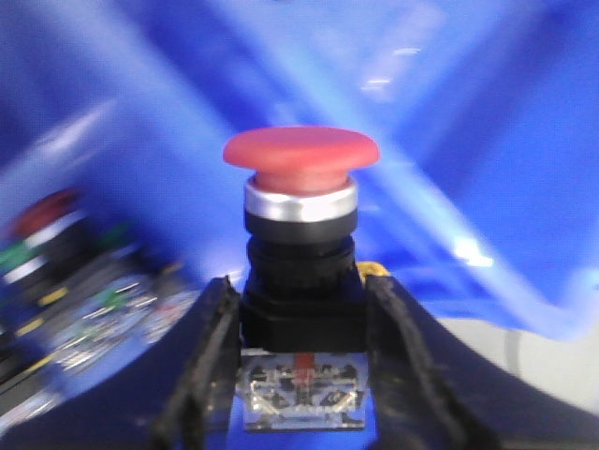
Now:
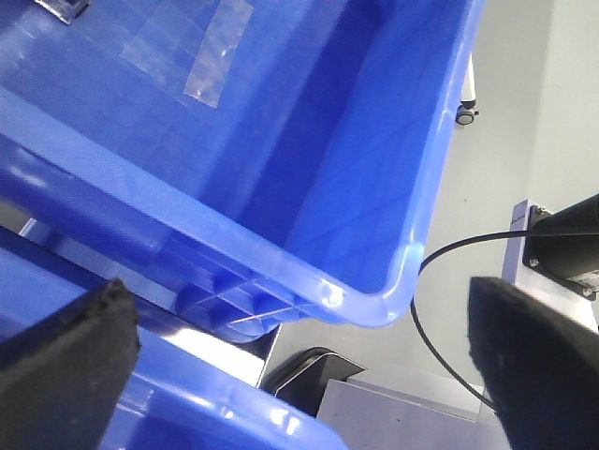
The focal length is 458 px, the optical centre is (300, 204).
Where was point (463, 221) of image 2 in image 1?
hidden
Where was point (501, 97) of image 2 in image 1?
out of view
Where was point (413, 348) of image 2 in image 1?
hidden
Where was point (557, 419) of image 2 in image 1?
on the gripper
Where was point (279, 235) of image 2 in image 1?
hidden
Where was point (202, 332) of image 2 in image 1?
hidden
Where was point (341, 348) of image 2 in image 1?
hidden
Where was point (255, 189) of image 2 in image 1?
hidden
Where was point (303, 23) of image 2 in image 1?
[483, 40]
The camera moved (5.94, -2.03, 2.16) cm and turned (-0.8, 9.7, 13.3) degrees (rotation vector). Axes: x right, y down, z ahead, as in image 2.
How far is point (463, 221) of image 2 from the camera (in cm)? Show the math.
In image 1: hidden, so can't triangulate
Depth by eye ≈ 154.6 cm
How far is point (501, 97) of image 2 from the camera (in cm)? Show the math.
In image 1: out of view, so can't triangulate
Depth by eye ≈ 186.0 cm
